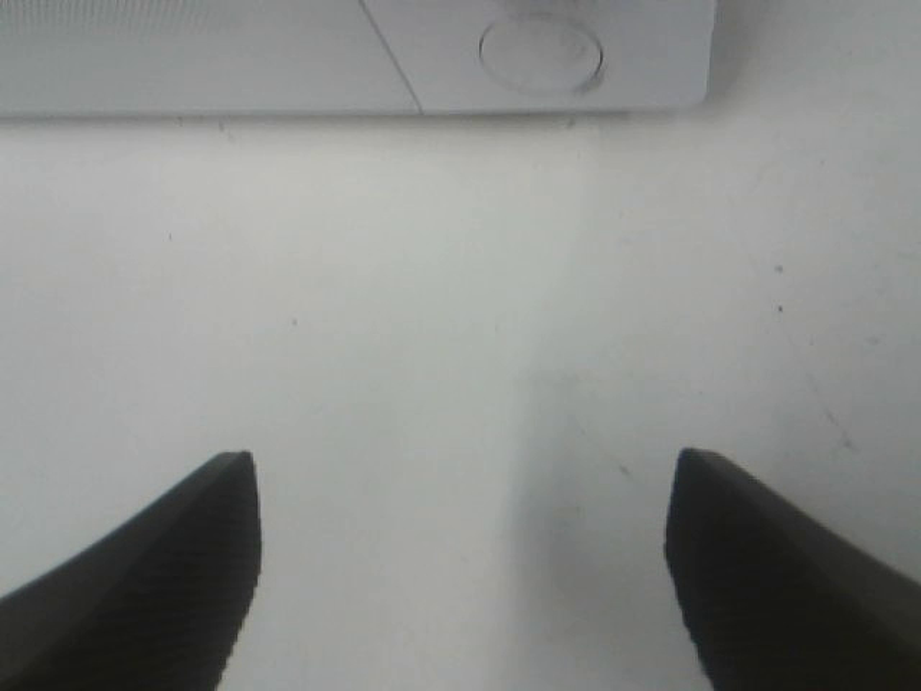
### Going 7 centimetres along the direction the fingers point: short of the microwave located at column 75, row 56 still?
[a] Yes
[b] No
[a]

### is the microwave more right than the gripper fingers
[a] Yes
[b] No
[b]

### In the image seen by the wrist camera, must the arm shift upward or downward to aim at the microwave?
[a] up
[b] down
[a]

